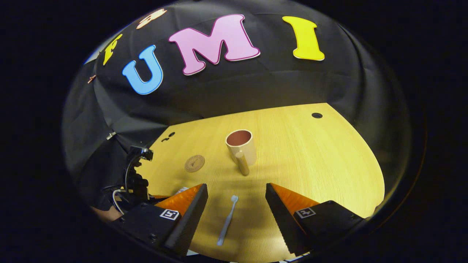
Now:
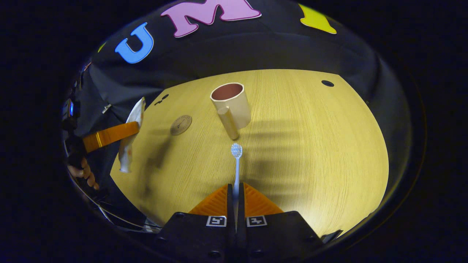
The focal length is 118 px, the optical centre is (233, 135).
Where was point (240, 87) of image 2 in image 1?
[249, 133]
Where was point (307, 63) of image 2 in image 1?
[299, 99]
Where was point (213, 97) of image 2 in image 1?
[228, 142]
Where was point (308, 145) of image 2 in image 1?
[304, 173]
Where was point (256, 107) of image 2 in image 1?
[259, 147]
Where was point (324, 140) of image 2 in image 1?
[317, 167]
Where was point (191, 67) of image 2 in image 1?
[197, 107]
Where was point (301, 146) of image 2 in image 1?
[299, 175]
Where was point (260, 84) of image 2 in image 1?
[260, 125]
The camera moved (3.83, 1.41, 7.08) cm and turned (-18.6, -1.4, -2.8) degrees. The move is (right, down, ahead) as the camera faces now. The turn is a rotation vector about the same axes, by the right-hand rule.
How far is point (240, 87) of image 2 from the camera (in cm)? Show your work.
Same point in image 1: (249, 133)
Lens distortion: too large to triangulate
Depth ≈ 25.1 cm
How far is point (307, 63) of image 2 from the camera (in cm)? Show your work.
Same point in image 1: (299, 99)
Lens distortion: too large to triangulate
Depth ≈ 35.5 cm
